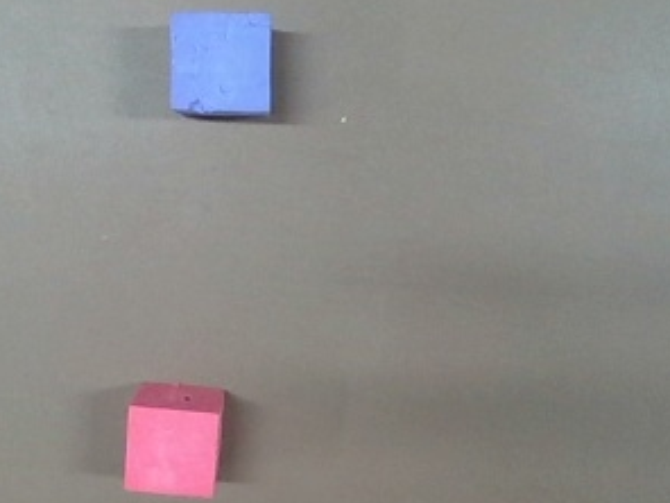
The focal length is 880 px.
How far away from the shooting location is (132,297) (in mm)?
609

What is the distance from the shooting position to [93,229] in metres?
0.602

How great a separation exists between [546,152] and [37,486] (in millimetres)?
434

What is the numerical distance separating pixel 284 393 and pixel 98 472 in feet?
0.485

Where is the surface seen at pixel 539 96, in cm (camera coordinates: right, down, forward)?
(13.8, -10.5, 61.7)

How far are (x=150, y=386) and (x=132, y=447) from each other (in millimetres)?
58

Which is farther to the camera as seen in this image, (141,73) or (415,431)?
(415,431)

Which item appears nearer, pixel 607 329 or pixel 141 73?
pixel 141 73

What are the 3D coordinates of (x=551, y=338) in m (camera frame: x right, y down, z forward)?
(0.153, 0.063, 0.636)

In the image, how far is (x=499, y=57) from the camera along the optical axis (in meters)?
0.612

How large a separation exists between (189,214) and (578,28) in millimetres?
292

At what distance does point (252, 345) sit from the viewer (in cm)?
61.9

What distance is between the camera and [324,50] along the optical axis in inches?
23.72

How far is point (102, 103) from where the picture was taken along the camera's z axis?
0.594m

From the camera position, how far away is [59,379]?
2.004ft

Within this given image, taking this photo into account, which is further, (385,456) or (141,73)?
(385,456)

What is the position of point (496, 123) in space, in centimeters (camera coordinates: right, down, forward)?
(10.9, -8.6, 61.7)

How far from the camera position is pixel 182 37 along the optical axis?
53.5 centimetres

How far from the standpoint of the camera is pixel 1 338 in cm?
60.4

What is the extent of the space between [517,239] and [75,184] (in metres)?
0.309

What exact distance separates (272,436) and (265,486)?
1.51 inches
